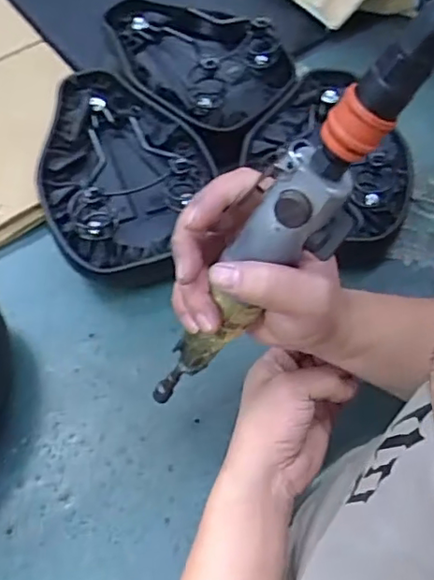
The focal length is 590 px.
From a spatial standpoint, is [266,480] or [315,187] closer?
[315,187]

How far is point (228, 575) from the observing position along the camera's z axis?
38.5 cm

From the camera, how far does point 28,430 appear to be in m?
0.584

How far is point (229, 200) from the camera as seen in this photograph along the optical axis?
0.327m

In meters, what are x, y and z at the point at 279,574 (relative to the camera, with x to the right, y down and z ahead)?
(0.041, 0.188, 0.387)

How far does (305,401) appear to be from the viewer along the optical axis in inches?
15.99

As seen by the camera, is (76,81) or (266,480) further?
(76,81)

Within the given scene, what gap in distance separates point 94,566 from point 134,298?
27.0 cm

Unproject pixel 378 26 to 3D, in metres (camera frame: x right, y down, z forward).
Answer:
(0.234, -0.381, 0.839)

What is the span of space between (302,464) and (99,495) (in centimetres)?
22.0

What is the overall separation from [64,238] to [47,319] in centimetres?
9.8

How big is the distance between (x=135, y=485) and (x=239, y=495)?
17.6 centimetres

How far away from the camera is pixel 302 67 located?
32.53 inches

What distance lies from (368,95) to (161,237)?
0.389m

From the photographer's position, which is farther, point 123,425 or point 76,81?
point 76,81

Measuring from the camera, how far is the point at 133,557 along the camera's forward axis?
517mm

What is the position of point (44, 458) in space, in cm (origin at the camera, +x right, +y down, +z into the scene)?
(-16.5, 16.2, 56.8)

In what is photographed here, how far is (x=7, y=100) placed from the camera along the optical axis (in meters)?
0.888

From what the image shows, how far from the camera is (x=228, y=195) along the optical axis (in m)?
0.326

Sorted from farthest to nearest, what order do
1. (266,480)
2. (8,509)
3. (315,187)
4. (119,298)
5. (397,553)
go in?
(119,298), (8,509), (266,480), (315,187), (397,553)

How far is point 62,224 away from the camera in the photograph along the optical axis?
0.618 m

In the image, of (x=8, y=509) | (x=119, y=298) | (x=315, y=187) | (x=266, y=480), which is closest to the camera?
(x=315, y=187)

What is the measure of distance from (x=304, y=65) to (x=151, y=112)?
0.872ft
